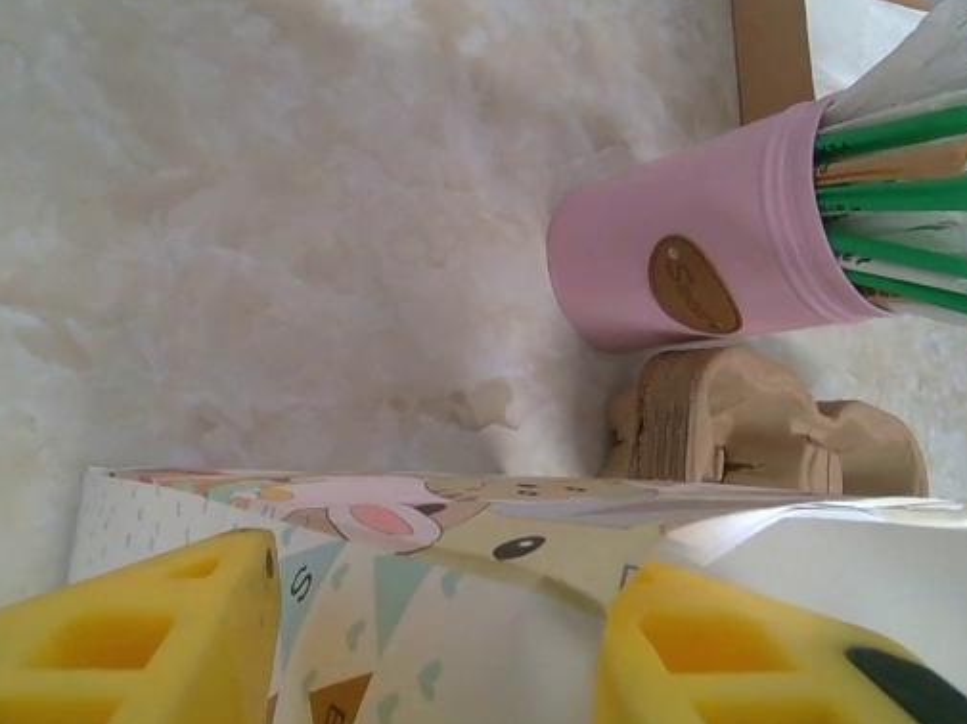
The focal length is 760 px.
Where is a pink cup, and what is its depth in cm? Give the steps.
Location: (701, 244)
Edge pixels: (676, 155), (728, 335)
Size in pixels = sqrt((728 - 676)^2 + (335 - 155)^2) = 187 px
Physical size: about 9.3 cm
Depth = focal length * physical size / size in pixels = 760 * 9.3 / 187 = 37.8 cm
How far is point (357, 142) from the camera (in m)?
0.38
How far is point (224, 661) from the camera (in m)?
0.07
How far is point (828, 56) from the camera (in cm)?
56.2
